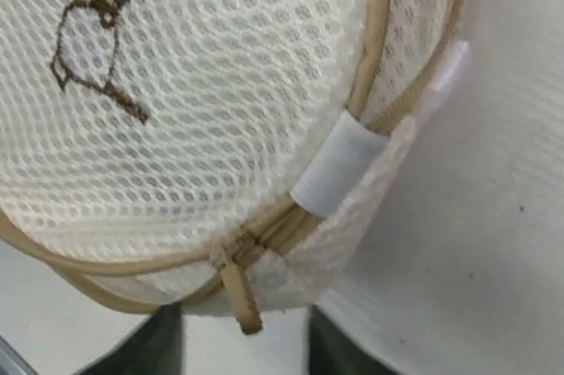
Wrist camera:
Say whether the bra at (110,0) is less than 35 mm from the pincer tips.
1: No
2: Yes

1

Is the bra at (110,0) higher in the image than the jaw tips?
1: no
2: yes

2

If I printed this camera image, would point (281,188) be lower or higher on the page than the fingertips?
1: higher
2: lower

1

